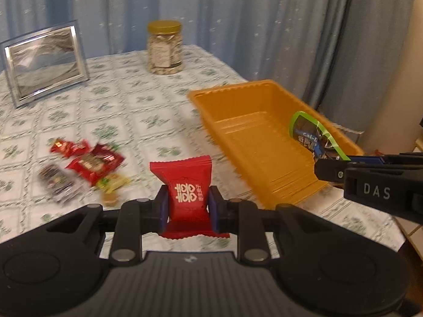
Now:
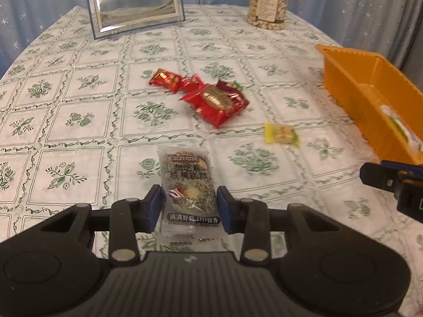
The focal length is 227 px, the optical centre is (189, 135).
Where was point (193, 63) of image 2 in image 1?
[86, 126]
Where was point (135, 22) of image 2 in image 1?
[46, 88]
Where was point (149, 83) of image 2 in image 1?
[51, 151]
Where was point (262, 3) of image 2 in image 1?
[156, 51]
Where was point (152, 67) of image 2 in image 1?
[54, 135]
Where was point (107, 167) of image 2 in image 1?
[22, 222]
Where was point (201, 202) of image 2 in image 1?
hidden
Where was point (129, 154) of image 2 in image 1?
[35, 211]
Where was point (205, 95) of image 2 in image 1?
[80, 162]
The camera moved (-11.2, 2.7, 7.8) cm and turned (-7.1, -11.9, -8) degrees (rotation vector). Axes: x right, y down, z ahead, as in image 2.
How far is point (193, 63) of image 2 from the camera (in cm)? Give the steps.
Match in image 1: (86, 126)
Lens distortion: too large to triangulate
Depth ~ 36.3 cm
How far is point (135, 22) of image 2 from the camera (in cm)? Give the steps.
Match in image 1: (46, 88)
Lens distortion: too large to triangulate
Depth ~ 44.7 cm
